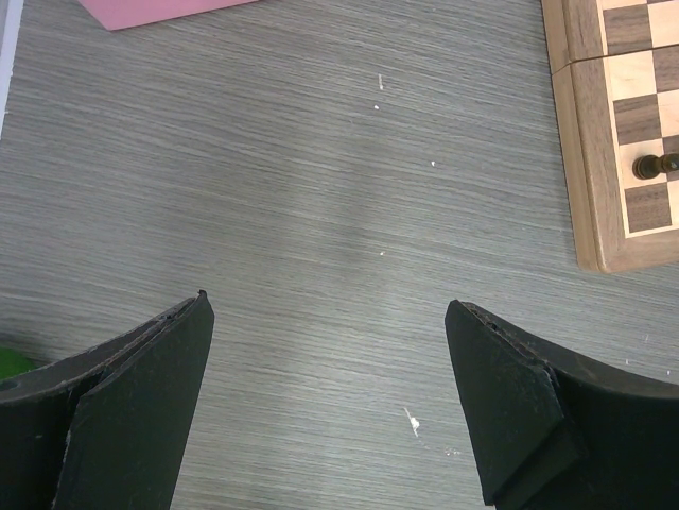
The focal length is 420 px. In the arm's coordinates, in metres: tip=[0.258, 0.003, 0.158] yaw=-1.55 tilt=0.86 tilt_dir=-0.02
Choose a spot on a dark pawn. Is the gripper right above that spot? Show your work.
Dark pawn: pixel (649, 167)
Going straight down, the gripper lands at: (322, 280)
Error right in the picture ≈ 0.216 m
Error up in the picture ≈ 0.077 m
Picture right, in the arm's axes = (cos(yaw), sin(yaw)) = (cos(-1.55), sin(-1.55)) = (0.021, -1.000)
Picture up, in the arm's axes = (-sin(yaw), cos(yaw)) = (1.000, 0.021)
Move = error right × picture right + error up × picture up = 0.216 × (0.021, -1.000) + 0.077 × (1.000, 0.021) = (0.082, -0.214) m
Target = tip + move = (0.258, 0.003) + (0.082, -0.214) = (0.340, -0.211) m
Length of the move = √(0.082² + (-0.214)²) = 0.229 m
Lined up (within 0.02 m)? 0.229 ≥ 0.02, so no
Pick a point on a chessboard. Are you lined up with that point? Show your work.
Chessboard: pixel (616, 96)
Going straight down, the gripper lands at: (322, 280)
Error right in the picture ≈ 0.194 m
Error up in the picture ≈ 0.123 m
Picture right, in the arm's axes = (cos(yaw), sin(yaw)) = (cos(-1.55), sin(-1.55)) = (0.021, -1.000)
Picture up, in the arm's axes = (-sin(yaw), cos(yaw)) = (1.000, 0.021)
Move = error right × picture right + error up × picture up = 0.194 × (0.021, -1.000) + 0.123 × (1.000, 0.021) = (0.127, -0.191) m
Target = tip + move = (0.258, 0.003) + (0.127, -0.191) = (0.385, -0.188) m
Length of the move = √(0.127² + (-0.191)²) = 0.229 m
Lined up (within 0.02 m)? 0.229 ≥ 0.02, so no
